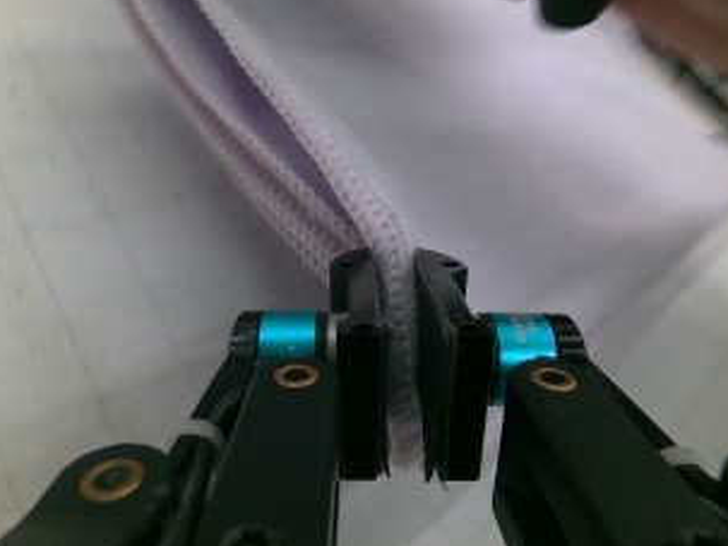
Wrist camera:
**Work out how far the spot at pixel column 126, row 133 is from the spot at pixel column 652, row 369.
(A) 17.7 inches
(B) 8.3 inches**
B

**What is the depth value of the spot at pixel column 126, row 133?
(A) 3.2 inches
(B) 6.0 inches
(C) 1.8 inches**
B

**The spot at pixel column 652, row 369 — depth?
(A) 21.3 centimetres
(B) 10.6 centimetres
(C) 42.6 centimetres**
A

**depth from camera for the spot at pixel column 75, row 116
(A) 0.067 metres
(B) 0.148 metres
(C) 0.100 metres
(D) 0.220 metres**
B

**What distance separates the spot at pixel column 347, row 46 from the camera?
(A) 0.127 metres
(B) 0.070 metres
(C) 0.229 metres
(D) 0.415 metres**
C

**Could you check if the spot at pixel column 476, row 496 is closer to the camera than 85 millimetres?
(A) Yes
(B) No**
B

